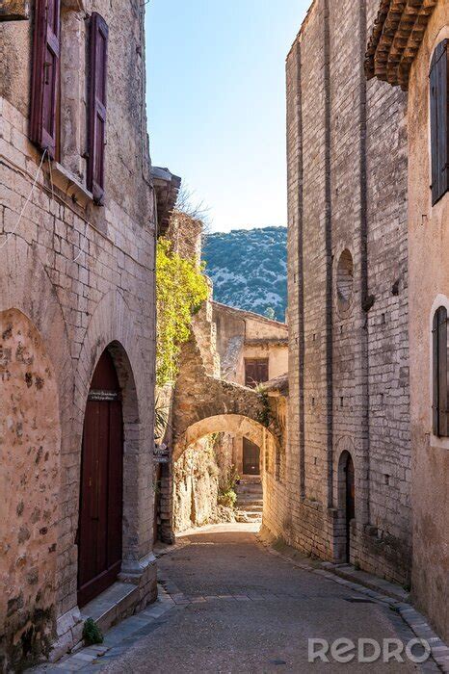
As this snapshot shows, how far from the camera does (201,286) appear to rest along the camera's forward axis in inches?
715

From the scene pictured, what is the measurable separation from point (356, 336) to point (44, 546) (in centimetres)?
758

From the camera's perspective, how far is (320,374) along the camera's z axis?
14125mm

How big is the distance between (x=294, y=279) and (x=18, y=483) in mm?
11376

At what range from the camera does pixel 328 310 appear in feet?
45.6

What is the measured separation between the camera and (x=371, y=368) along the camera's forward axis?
11.7 m

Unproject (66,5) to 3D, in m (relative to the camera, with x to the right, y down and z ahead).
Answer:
(-1.33, -2.78, 6.33)

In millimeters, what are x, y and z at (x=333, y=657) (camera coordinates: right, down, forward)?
(860, 2519, 5938)

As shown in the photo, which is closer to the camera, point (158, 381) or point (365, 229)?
point (365, 229)

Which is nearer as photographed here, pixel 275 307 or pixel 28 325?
pixel 28 325

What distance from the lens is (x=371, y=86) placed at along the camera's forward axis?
11.9 meters

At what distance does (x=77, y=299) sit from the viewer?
6.38 meters

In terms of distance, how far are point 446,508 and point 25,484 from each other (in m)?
3.51

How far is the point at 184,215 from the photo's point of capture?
2081 centimetres

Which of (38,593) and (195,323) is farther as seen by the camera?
(195,323)

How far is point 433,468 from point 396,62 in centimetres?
431

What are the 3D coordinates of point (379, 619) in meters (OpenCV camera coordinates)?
(1.52, 2.79, 7.44)

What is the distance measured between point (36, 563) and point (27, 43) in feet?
12.1

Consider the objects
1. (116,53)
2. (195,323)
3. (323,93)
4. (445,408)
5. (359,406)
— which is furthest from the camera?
(195,323)

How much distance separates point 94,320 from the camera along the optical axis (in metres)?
6.89

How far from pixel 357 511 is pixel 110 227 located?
6.72m

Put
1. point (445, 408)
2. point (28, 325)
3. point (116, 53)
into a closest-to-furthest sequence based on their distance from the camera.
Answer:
point (28, 325), point (445, 408), point (116, 53)

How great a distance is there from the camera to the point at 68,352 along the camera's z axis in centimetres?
614
